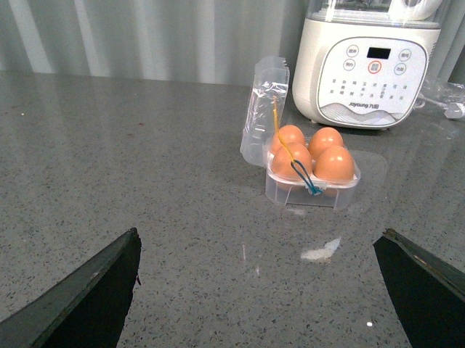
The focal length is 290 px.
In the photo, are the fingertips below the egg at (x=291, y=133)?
yes
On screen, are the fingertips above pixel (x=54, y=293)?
yes
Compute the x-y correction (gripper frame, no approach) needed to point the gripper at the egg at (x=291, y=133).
right by 0.059 m, down by 0.052 m
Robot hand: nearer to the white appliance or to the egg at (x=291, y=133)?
the egg
